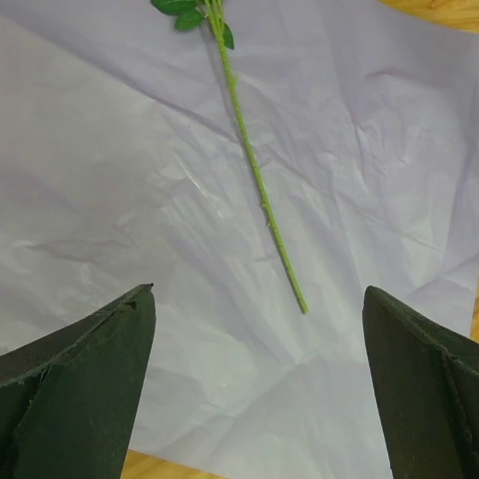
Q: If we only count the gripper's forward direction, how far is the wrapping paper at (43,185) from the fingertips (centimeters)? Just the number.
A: 16.2
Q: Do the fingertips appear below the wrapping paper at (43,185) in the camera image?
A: yes
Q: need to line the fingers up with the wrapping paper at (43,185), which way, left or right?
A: left
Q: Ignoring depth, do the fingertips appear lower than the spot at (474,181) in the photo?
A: yes
